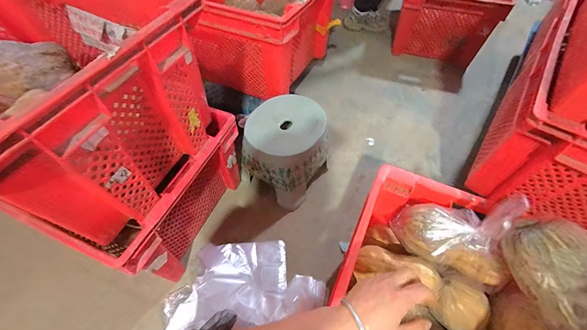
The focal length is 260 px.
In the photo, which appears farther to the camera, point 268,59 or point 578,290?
point 268,59

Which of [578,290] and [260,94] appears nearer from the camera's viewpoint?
[578,290]

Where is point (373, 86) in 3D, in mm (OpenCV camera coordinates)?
(378, -372, 1243)

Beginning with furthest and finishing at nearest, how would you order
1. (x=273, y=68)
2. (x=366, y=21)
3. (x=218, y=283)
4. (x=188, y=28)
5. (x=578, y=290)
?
(x=366, y=21) > (x=273, y=68) > (x=218, y=283) > (x=188, y=28) > (x=578, y=290)

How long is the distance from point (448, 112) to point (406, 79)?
27.3 centimetres

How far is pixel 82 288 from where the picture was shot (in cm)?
74.8

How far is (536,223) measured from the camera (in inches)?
15.45

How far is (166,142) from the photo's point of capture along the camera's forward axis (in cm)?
55.6

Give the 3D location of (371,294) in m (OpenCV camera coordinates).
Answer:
(0.097, 0.162, 0.328)

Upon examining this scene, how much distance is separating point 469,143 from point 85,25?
4.178 ft

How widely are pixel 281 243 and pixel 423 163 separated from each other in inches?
24.14

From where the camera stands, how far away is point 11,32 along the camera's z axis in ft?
2.339

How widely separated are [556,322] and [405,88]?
1.084 metres

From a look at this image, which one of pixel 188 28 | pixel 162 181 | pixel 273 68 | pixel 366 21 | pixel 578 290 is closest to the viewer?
pixel 578 290

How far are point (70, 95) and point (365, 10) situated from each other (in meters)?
1.644

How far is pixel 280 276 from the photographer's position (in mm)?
746

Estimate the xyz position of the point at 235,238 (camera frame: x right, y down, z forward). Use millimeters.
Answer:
(-184, 235, 836)

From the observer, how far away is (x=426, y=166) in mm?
988

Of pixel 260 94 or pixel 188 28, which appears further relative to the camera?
pixel 260 94

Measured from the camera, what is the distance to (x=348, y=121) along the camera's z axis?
1.096 meters

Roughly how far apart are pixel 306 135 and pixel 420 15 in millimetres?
1017

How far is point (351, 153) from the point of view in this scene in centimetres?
102.4

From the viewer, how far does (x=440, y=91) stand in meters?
1.268
